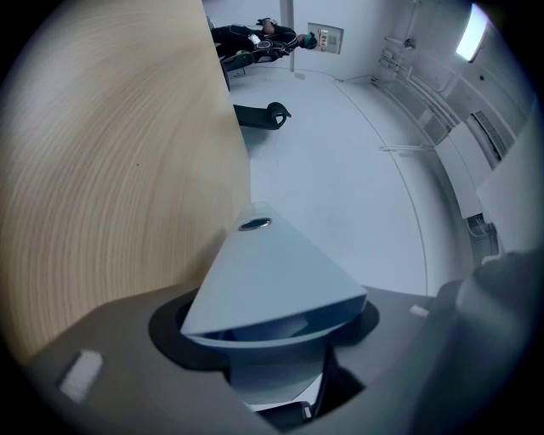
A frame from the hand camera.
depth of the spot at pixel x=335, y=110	111.3 cm
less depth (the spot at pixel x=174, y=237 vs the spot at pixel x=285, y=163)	The spot at pixel x=174, y=237
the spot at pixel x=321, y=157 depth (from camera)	93.0 cm
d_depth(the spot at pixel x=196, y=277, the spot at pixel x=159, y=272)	8.4 cm
